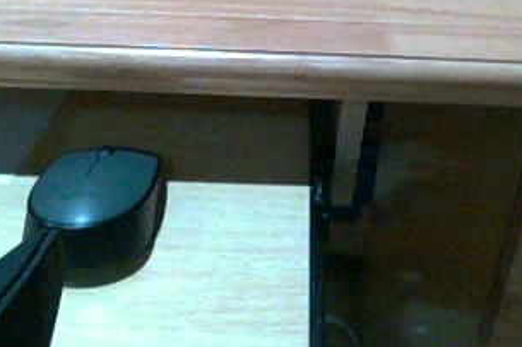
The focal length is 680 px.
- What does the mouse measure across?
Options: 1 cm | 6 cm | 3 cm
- 6 cm
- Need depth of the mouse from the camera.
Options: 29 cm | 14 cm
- 29 cm
